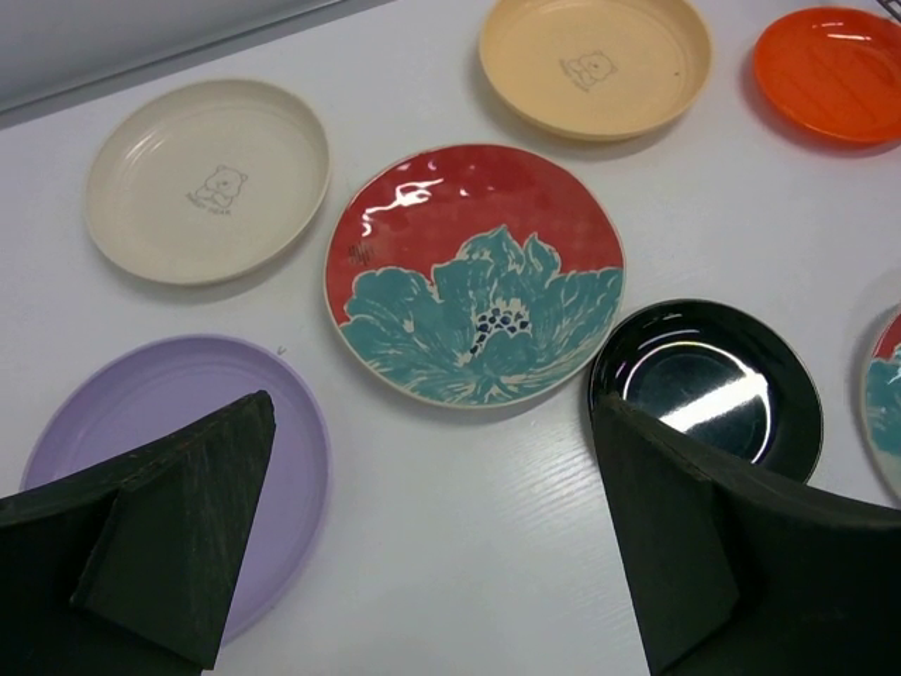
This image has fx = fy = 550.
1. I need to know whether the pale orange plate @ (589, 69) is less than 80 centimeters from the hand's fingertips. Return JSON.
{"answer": true}
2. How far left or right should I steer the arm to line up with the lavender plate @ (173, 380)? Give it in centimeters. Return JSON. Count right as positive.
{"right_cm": -19.3}
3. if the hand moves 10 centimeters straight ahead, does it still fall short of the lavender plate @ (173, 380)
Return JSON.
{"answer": true}
